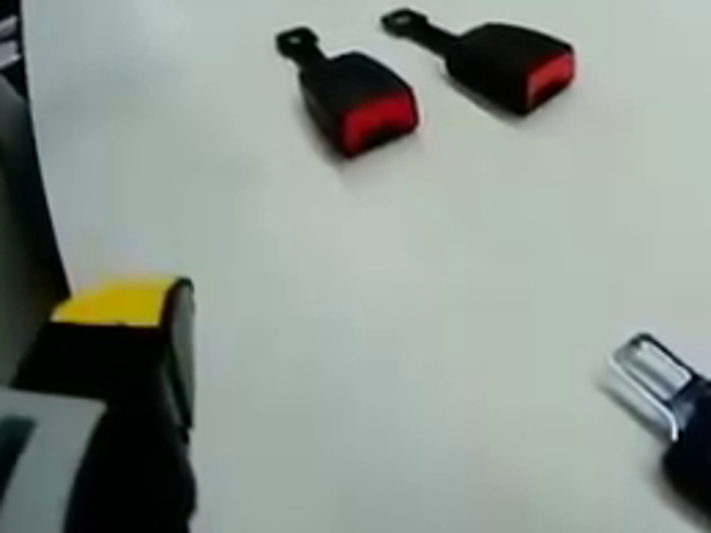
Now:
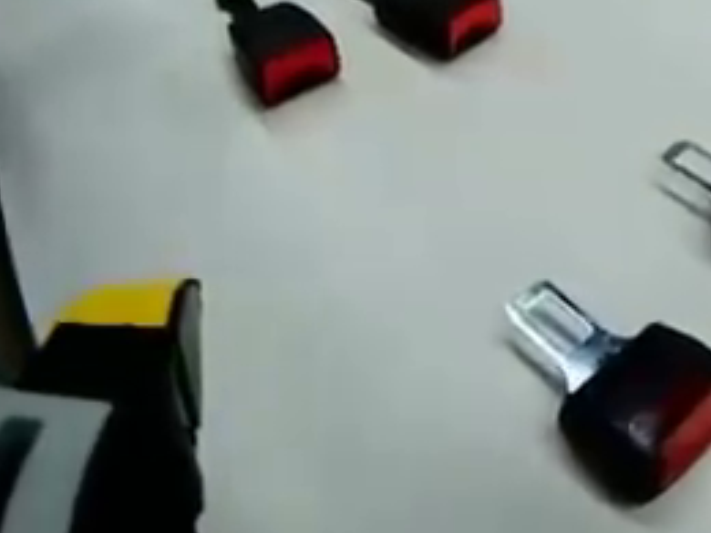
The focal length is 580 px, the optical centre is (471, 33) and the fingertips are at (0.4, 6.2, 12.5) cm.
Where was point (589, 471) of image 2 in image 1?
[694, 505]
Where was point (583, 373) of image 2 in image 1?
[684, 417]
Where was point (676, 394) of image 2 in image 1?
out of view
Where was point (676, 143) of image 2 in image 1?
out of view
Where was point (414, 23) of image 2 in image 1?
[488, 76]
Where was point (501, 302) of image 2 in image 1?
[602, 354]
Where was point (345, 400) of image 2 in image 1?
[451, 450]
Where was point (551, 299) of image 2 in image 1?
[650, 350]
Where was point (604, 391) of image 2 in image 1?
[704, 433]
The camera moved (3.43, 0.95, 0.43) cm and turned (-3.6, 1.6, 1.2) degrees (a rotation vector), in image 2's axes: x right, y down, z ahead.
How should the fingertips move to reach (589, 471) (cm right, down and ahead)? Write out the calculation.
In image 1: (694, 505)
Lens distortion: too large to triangulate
Depth by eye ≈ 14.2 cm
Right of the camera ≈ 3.7 cm
Down from the camera ≈ 13.8 cm
From the fingertips = (right, down, depth) - fingertips = (3.7, 13.8, 14.2) - (0.4, 6.2, 12.5) = (3.3, 7.6, 1.7) cm
Would closing now pinch that exact spot? no
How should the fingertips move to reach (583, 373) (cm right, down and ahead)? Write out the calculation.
In image 1: (684, 417)
Lens distortion: too large to triangulate
Depth by eye ≈ 16.0 cm
Right of the camera ≈ 3.6 cm
Down from the camera ≈ 10.8 cm
From the fingertips = (right, down, depth) - fingertips = (3.6, 10.8, 16.0) - (0.4, 6.2, 12.5) = (3.2, 4.6, 3.5) cm
Would closing now pinch that exact spot? no
